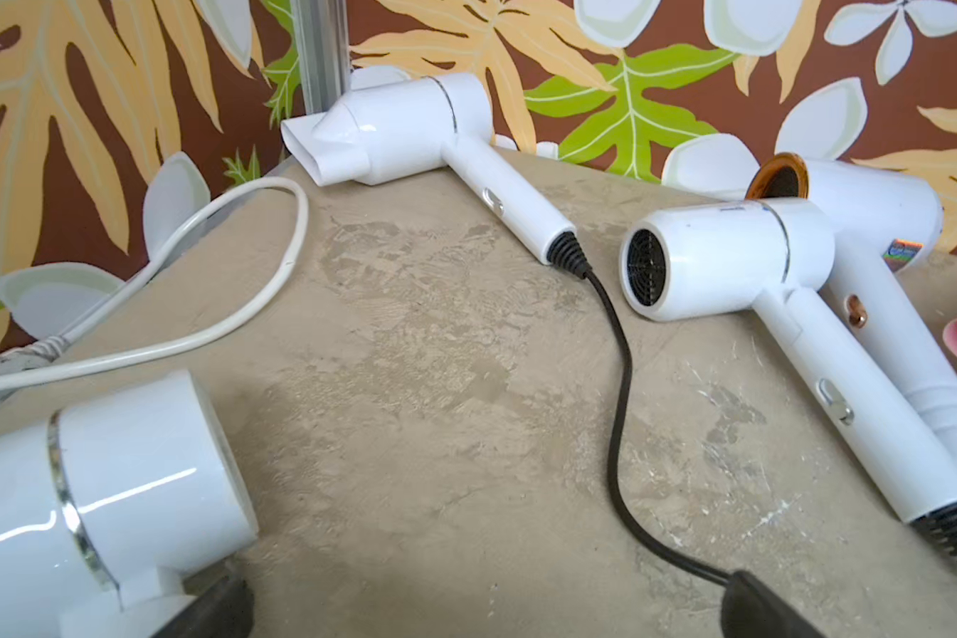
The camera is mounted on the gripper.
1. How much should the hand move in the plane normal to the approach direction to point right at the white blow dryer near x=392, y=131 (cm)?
7.4 left / 5.2 up
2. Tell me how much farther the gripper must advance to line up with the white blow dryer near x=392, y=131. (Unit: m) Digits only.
0.326
